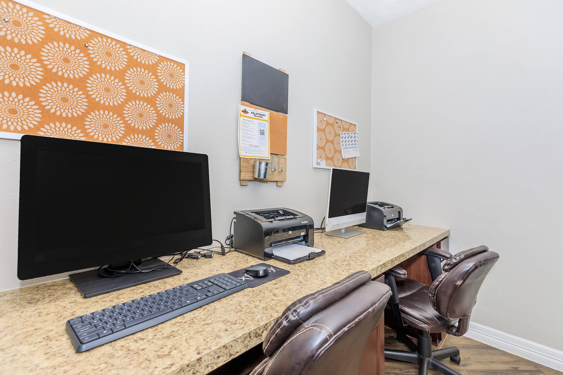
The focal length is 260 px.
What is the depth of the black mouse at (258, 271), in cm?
103.5
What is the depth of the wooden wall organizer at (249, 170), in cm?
177.9
